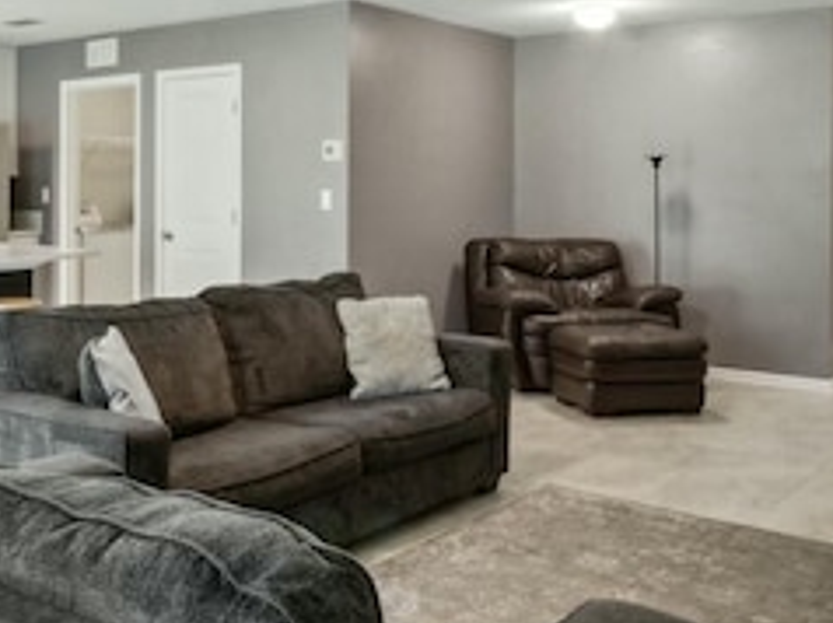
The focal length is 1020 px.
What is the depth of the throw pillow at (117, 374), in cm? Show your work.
Opposite edges: (106, 327), (161, 424)
Real span ≈ 35.3 cm
Span in pixels = √((161 − 106)² + (424 − 327)²) = 112 px
Depth = focal length × real span ÷ span in pixels = 1020 × 35.3 ÷ 112 = 321.5 cm
